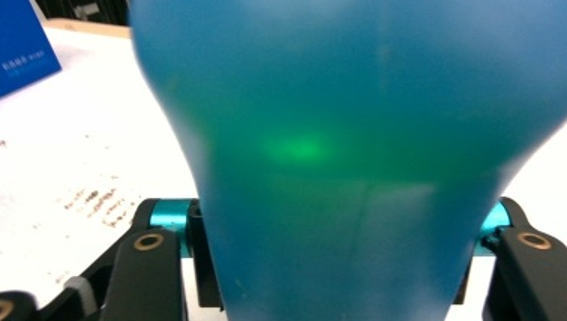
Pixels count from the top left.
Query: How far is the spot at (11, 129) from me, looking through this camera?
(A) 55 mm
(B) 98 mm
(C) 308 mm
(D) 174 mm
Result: C
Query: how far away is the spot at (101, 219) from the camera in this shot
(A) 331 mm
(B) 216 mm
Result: B
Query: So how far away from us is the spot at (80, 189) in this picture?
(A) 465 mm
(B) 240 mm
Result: B
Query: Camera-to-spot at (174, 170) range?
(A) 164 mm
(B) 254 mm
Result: B
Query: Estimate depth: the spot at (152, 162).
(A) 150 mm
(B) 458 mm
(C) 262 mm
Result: C
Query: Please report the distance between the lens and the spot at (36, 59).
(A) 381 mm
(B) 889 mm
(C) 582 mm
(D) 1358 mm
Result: A
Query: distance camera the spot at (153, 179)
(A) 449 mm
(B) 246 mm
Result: B
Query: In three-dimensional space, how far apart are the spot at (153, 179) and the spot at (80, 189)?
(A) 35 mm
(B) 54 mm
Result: B
